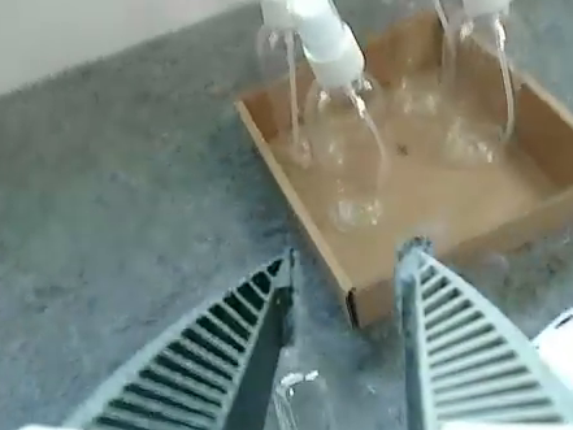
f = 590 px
The cardboard box at (551, 120) has a depth from the camera of 296 millimeters.
Point (438, 172) appears at a camera distance of 344 millimeters.
Comparing point (24, 46) with point (461, 142), the nearer to the camera is point (461, 142).
The distance between the lens and point (138, 286) is 339 millimeters.
